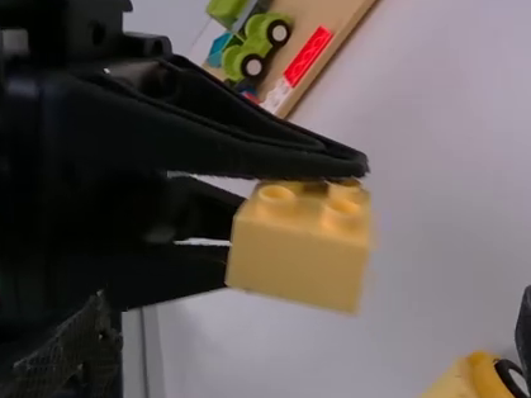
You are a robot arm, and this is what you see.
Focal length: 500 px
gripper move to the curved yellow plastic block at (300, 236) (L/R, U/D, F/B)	left by 0.1 inches, up by 0.0 inches, forward by 0.9 inches
